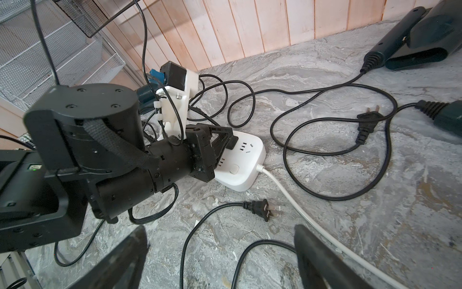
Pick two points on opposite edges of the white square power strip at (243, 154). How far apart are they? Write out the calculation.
Actual span ≈ 9.8 cm
Edge pixels: (228, 187), (253, 135)
Span in pixels = √((253 − 228)² + (187 − 135)²) = 58 px
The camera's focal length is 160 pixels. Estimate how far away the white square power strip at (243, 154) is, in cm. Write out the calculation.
Depth = focal length × actual span / span in pixels = 160 × 9.8 / 58 = 27.0 cm
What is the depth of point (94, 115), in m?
0.116
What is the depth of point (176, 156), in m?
0.200
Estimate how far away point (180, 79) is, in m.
0.213
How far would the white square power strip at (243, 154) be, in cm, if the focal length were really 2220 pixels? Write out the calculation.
Depth = focal length × actual span / span in pixels = 2220 × 9.8 / 58 = 375.1 cm
